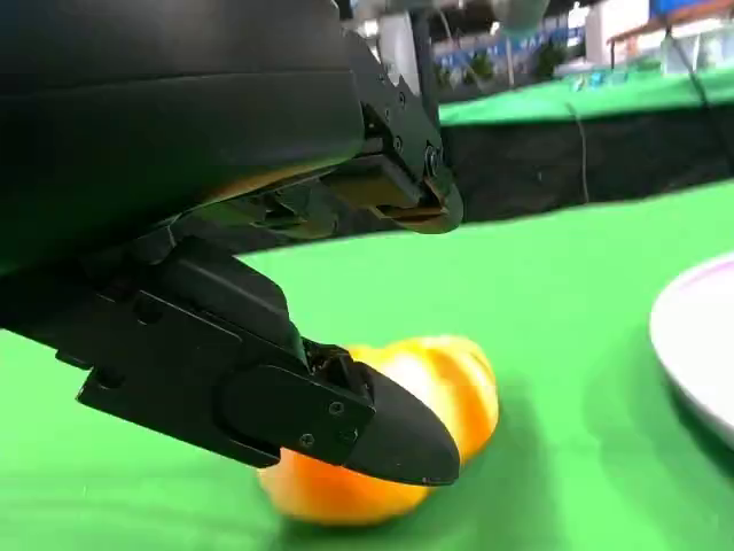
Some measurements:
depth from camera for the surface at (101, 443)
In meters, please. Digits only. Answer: 0.245
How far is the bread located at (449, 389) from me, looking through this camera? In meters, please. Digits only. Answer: 0.158
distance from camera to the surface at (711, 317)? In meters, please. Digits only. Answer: 0.204
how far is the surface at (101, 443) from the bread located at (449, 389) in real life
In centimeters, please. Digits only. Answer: 20.2
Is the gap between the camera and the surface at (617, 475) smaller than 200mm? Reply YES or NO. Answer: YES
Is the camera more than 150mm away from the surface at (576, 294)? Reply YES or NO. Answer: YES
